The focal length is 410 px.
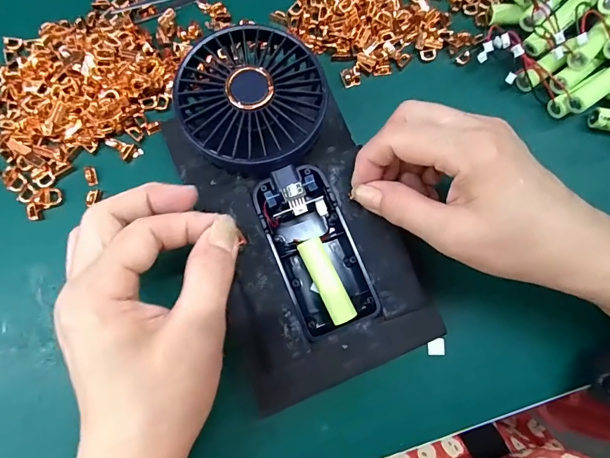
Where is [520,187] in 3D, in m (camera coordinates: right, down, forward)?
(0.101, -0.019, 0.189)

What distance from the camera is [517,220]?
0.189 metres

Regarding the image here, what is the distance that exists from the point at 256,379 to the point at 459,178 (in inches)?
5.96

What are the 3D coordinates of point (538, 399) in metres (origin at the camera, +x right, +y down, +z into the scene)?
(0.150, 0.109, 0.261)

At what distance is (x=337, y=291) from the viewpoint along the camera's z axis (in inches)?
8.97

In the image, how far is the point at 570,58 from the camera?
0.276 m

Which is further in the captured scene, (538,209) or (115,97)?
(115,97)

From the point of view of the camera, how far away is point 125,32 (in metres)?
0.287

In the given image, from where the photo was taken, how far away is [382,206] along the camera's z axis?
225mm

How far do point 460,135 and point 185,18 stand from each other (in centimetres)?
21.9

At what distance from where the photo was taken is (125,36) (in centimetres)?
28.6

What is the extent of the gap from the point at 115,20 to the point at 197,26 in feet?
0.191

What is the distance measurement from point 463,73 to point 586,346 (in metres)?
0.200

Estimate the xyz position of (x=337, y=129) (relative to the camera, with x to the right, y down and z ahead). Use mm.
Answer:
(22, -67, 273)

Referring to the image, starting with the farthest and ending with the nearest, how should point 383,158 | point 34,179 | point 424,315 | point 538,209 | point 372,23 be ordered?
point 372,23 → point 34,179 → point 424,315 → point 383,158 → point 538,209

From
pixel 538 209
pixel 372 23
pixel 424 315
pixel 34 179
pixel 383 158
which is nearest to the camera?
pixel 538 209

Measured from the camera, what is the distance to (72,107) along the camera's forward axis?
0.267 metres

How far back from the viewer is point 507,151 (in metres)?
0.190

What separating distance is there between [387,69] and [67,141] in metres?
0.226

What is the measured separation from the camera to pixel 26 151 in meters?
0.269

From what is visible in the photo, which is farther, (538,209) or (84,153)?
(84,153)

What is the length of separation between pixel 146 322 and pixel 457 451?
9.31 inches
